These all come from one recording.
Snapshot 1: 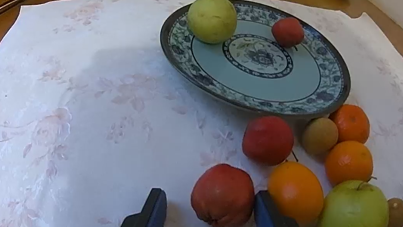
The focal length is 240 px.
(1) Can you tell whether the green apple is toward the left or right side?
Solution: right
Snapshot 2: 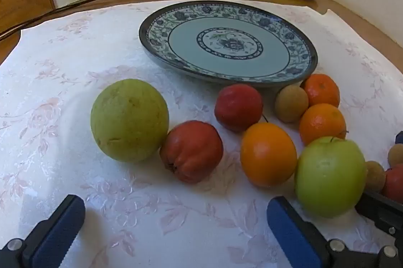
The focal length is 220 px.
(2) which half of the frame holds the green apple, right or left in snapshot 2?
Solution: right
